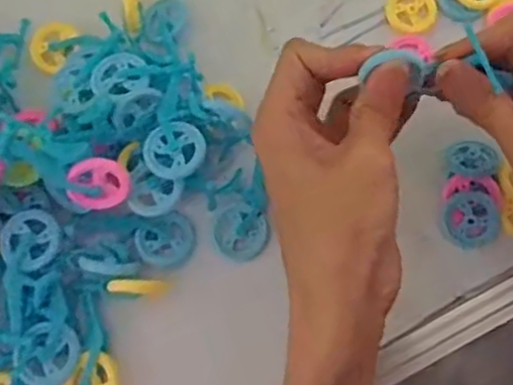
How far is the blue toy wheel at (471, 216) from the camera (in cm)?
35.5
